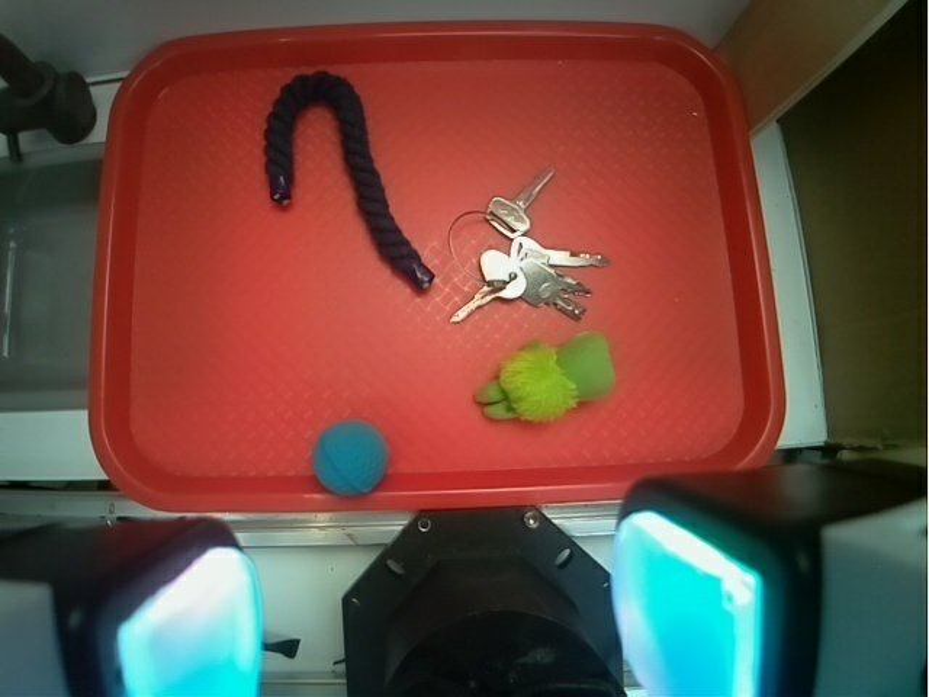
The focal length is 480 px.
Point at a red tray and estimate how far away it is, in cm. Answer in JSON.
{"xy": [697, 87], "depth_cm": 31.1}
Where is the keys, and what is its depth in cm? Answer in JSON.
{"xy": [526, 270], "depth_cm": 29.4}
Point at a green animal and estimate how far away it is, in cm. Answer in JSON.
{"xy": [549, 381], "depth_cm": 27.1}
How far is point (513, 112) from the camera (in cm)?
30.5
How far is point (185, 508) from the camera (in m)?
0.269
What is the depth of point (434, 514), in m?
0.262
